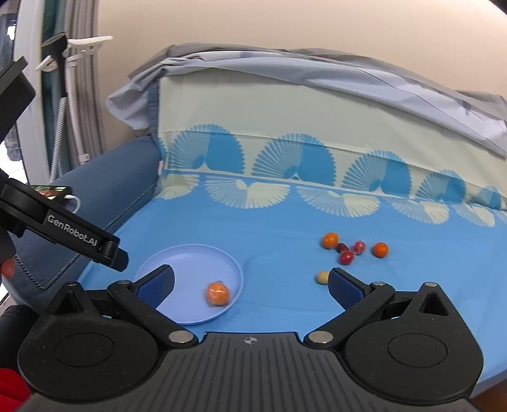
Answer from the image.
How far away does the orange fruit at (330, 241) sit from the point where this was shot? Answer in a sentence.
The camera is 515 mm from the orange fruit at (330, 241).
How far away does the plastic-wrapped orange at (217, 292) sit from the point where this was shot? Answer in a sentence.
The camera is 371 mm from the plastic-wrapped orange at (217, 292).
How wide is the plastic-wrapped orange at (217, 292) where the fingers would close on it? Answer in a sentence.
I'd say 40 mm.
